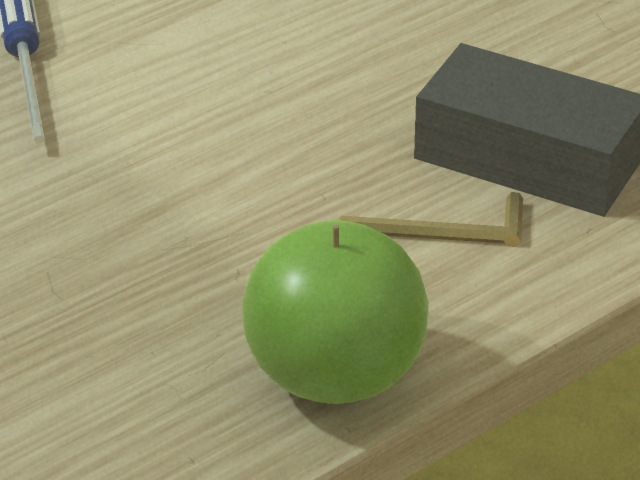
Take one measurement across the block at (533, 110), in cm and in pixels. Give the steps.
Actual size ≈ 6.3 cm
Endpoints: (510, 187), (547, 67)
Size in the image = √((547 − 510)² + (187 − 67)²) = 126 px
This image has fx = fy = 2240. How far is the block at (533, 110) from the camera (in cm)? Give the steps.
Distance from the camera = focal length × actual size / size in the image = 2240 × 6.3 / 126 = 112.0 cm
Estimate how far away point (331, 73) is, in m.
1.150
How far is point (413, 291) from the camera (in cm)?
93.0
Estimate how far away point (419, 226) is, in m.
1.042
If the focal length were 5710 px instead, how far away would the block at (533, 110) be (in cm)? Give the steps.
Distance from the camera = focal length × actual size / size in the image = 5710 × 6.3 / 126 = 285.5 cm
